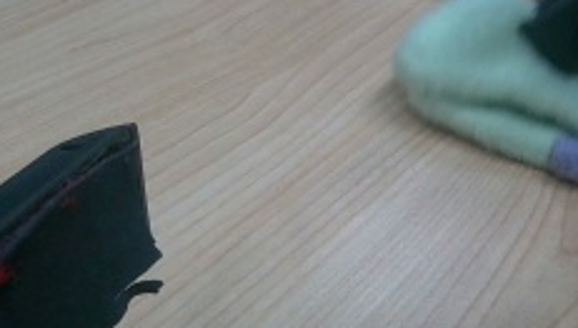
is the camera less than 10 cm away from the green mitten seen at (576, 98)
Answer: Nope.
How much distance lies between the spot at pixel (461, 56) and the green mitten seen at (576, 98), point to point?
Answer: Straight line: 3.9 cm.
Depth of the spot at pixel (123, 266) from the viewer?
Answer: Roughly 8.5 cm.
